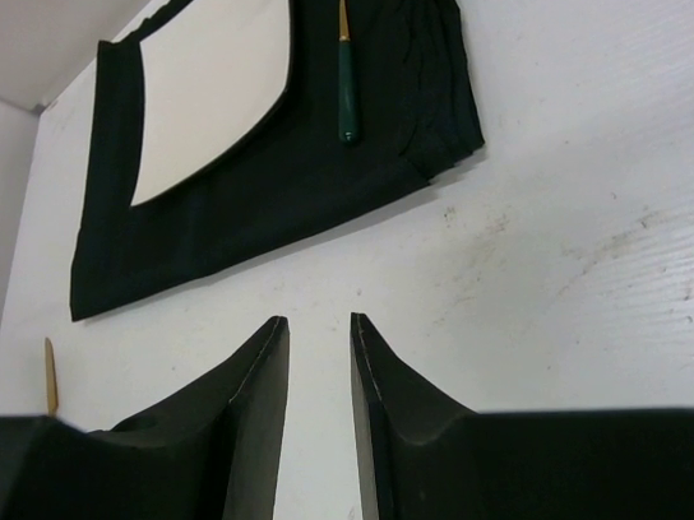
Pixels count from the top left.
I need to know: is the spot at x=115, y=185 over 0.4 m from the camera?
Yes.

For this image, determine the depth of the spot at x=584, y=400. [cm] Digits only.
21.6

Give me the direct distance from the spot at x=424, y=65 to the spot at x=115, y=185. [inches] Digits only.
14.6

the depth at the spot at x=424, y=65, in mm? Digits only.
303

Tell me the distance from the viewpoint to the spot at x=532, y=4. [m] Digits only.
0.276

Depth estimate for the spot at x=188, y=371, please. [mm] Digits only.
398

